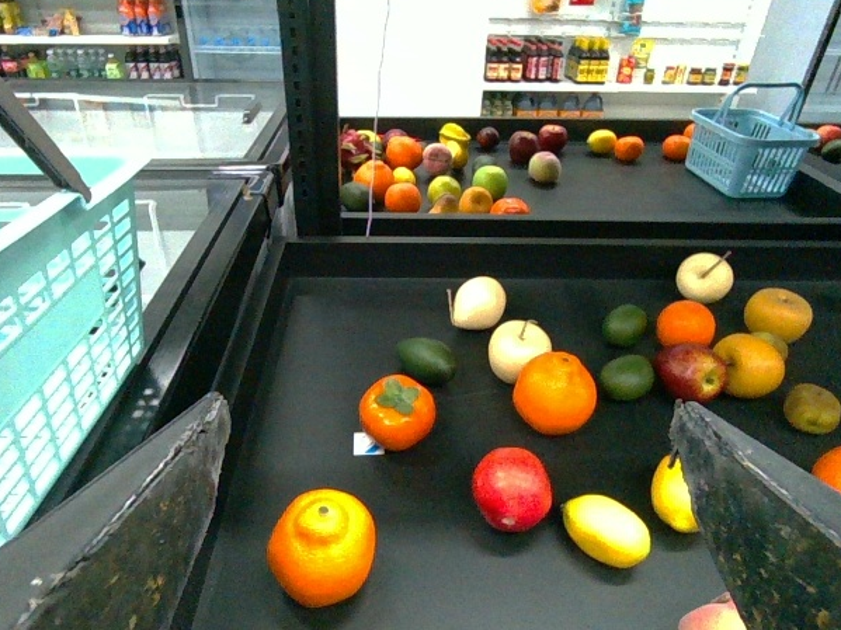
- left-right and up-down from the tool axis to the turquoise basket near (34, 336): left: 24.6 cm, down: 13.2 cm
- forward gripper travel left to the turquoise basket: 22.4 cm
